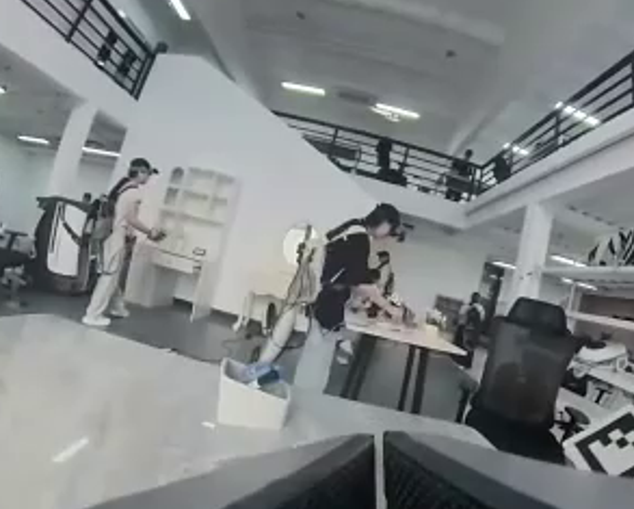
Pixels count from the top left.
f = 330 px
distance camera the spot at 176,267
A. 5.57 m
B. 8.26 m
C. 3.76 m
D. 12.24 m
C. 3.76 m
Give an estimate of the distance between the spot at 70,224 and the spot at 208,74.
A. 1.39 m
B. 2.76 m
C. 1.96 m
B. 2.76 m
i need the depth for the spot at 461,202
A. 11.84 m
B. 8.04 m
C. 3.70 m
D. 5.46 m
D. 5.46 m
which is nearer, the spot at 208,74 or the spot at 70,224
A. the spot at 70,224
B. the spot at 208,74
A. the spot at 70,224
Given 2 m, is the spot at 204,341 nearer the camera than that?
A. Yes
B. No
B. No
Checking: how far is the spot at 245,1 from my camera right now?
A. 12.22 m
B. 56.62 m
C. 5.68 m
D. 26.31 m
C. 5.68 m
